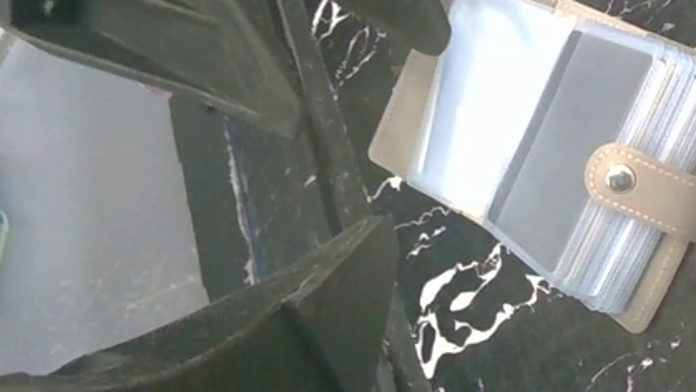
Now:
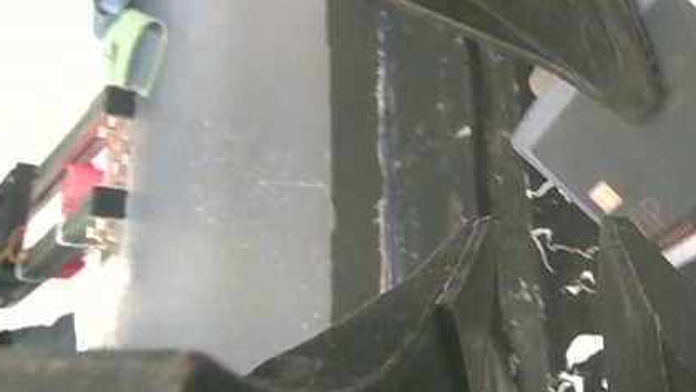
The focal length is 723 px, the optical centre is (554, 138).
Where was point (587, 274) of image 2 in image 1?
[423, 235]
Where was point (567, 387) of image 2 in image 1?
[425, 326]
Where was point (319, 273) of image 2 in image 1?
hidden
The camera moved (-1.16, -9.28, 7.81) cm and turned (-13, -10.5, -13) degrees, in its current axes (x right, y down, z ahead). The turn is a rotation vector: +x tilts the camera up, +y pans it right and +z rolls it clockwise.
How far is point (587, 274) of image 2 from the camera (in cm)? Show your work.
Match in image 1: (423, 235)
Lens distortion: small
Without the rotation = (423, 235) rotated by (13, 10.5, 13) degrees = (557, 54)
Shift in y = 54 - 274 = -220 px
Pixels from centre = 54 - 138 = -84 px
Depth = (focal length × move down - pixels from centre × move ahead) / shift = (723 × (-9.28) - (-84) × 7.81) / (-220) = (-6709.44 - (-656.04)) / (-220) = -6053.4 / (-220) = 27.5 cm
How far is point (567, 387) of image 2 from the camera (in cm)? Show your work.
Match in image 1: (425, 326)
Lens distortion: small
Without the rotation = (425, 326) rotated by (13, 10.5, 13) degrees = (541, 140)
Shift in y = 140 - 387 = -247 px
Pixels from centre = 140 - 138 = 2 px
Depth = (focal length × move down - pixels from centre × move ahead) / shift = (723 × (-9.28) - 2 × 7.81) / (-247) = (-6709.44 - 15.62) / (-247) = -6725.06 / (-247) = 27.2 cm
